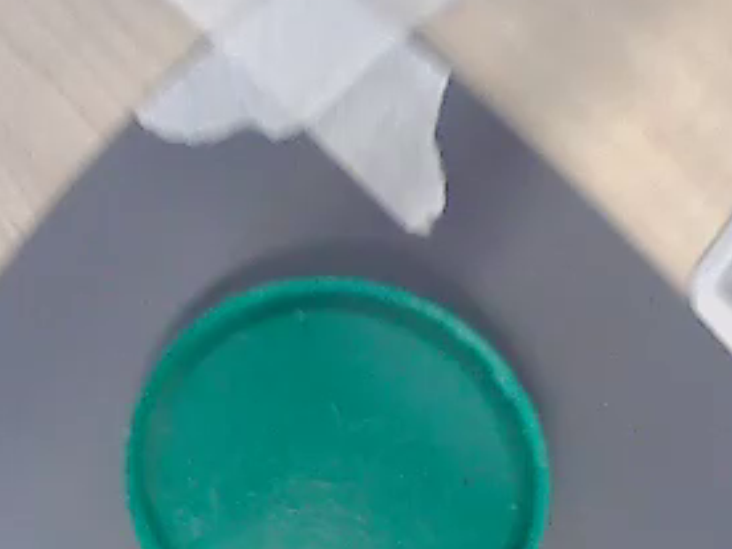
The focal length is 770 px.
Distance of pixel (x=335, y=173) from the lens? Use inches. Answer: 6.1
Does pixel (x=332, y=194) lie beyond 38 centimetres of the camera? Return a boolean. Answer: False
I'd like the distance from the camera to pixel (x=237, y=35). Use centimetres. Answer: 15.8
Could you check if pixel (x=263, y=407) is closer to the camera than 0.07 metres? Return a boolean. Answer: False
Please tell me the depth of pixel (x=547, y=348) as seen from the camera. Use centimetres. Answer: 15.4
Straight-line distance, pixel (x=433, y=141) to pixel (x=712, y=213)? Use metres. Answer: 0.067
